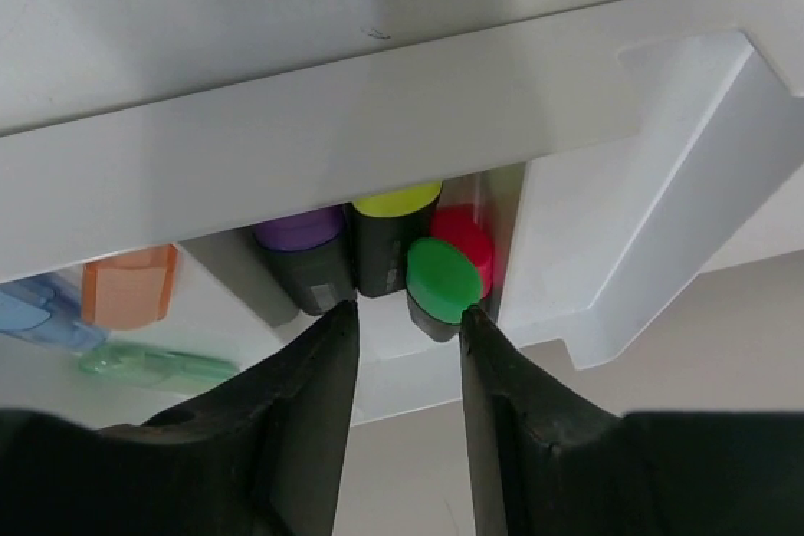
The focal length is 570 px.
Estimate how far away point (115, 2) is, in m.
0.11
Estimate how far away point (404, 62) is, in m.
0.13
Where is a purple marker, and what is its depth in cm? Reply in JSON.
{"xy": [307, 250], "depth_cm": 17.1}
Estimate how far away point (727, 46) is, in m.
0.15
